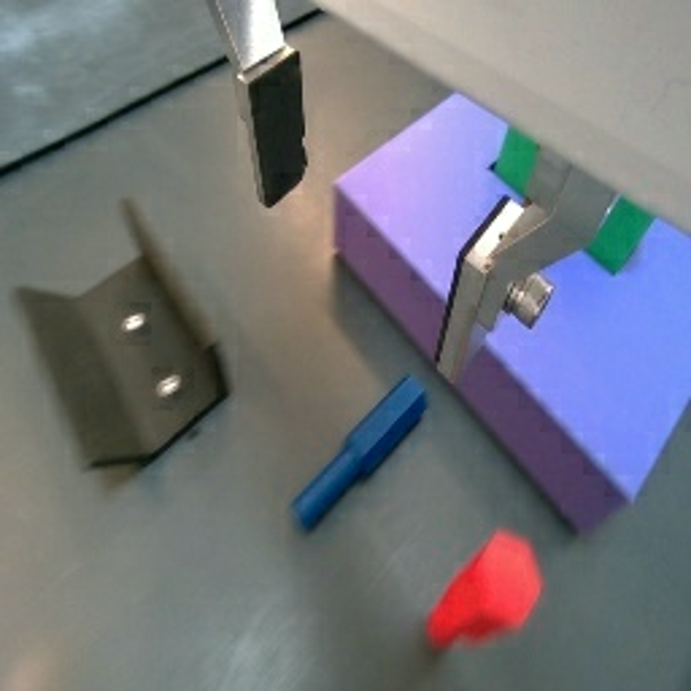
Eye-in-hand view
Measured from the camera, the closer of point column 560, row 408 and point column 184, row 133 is point column 560, row 408.
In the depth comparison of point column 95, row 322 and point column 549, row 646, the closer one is point column 549, row 646.
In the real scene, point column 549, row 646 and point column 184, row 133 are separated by 421 millimetres, point to point.
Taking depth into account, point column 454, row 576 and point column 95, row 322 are 273 millimetres apart.
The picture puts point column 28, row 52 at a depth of 371 millimetres.
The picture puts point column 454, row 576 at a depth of 243 millimetres.
